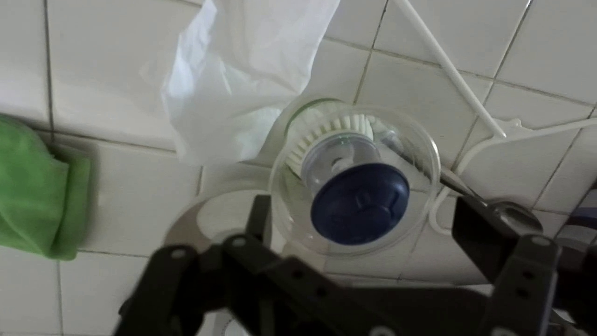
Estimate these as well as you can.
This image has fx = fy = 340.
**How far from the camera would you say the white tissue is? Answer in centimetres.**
23.6

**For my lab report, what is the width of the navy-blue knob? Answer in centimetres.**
5.8

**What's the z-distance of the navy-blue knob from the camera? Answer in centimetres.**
18.3

